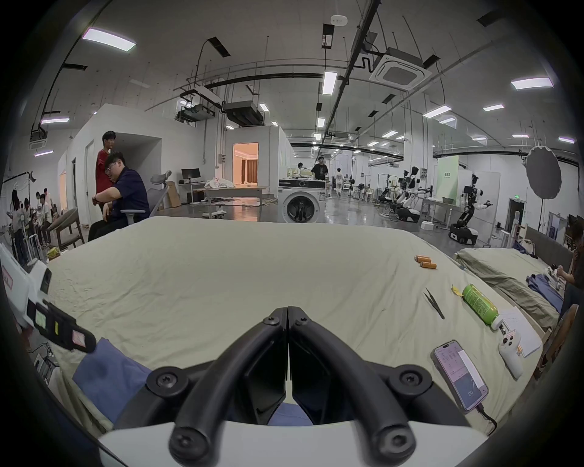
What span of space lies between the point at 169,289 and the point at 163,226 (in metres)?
0.756

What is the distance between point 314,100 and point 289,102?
4.142 ft

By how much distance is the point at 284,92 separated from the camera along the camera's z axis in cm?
633.2

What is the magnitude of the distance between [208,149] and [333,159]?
215.78 inches

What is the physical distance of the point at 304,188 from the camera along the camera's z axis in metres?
2.052

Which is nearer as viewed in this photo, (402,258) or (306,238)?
(402,258)

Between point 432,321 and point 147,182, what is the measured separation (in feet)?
22.577

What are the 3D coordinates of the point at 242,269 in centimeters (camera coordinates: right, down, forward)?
(-15.6, 11.3, 52.5)

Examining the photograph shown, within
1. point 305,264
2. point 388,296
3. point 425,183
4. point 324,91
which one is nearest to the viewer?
point 388,296

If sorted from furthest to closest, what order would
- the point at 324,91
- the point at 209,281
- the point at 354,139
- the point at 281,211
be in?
the point at 354,139 > the point at 324,91 > the point at 281,211 > the point at 209,281

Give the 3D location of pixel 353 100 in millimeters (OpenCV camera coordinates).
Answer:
(2970, -6398, 6354)

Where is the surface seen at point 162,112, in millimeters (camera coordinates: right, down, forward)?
(-5222, -4882, 4478)

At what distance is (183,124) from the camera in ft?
15.436

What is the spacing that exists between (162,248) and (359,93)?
28.824ft

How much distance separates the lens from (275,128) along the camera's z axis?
6.183 meters

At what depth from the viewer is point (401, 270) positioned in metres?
0.530

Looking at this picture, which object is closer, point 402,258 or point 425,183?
point 402,258

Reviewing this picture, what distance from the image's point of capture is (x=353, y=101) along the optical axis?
21.122 ft

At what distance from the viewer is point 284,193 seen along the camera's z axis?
6.874 feet

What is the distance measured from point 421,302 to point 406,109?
26.700 ft

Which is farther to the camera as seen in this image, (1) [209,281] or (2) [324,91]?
(2) [324,91]

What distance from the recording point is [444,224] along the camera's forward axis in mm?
3942

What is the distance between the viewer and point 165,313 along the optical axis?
30.3 cm
